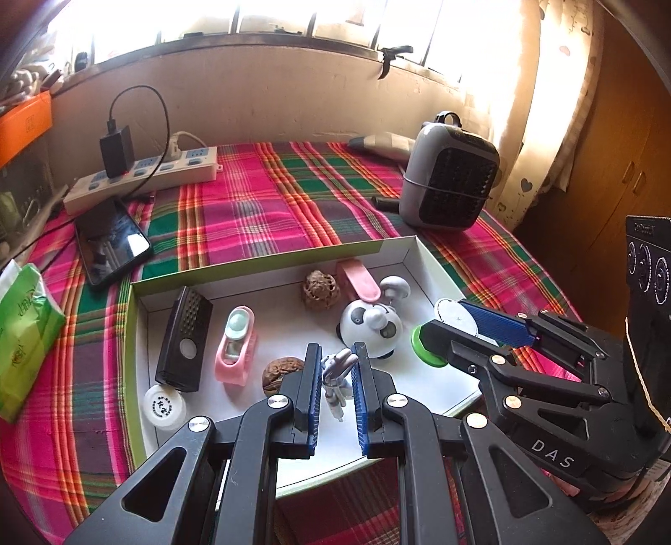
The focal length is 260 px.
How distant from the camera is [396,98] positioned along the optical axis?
45.9cm

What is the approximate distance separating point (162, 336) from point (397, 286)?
18.4 cm

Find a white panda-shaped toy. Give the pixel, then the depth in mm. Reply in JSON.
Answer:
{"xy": [371, 329], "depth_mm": 174}

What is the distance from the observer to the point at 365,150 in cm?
43.9

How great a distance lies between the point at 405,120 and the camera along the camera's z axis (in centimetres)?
51.1

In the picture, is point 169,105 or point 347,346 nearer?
point 347,346

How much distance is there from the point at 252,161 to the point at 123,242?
23.7cm

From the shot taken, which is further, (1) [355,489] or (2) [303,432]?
(1) [355,489]

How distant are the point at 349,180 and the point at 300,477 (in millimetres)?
366

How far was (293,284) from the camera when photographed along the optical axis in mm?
208

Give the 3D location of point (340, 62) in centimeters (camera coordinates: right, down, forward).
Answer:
(1.0, -43.1, 36.2)

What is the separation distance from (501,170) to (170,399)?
57.4cm

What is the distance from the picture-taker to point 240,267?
17.3 centimetres

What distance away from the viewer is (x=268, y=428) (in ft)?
0.22

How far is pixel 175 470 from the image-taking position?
4.8 centimetres

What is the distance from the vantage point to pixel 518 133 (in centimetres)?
33.3

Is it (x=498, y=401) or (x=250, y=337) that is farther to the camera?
(x=250, y=337)

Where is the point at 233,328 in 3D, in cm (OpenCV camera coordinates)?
(-6.2, 2.7, 14.9)

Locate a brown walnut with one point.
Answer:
[279, 373]
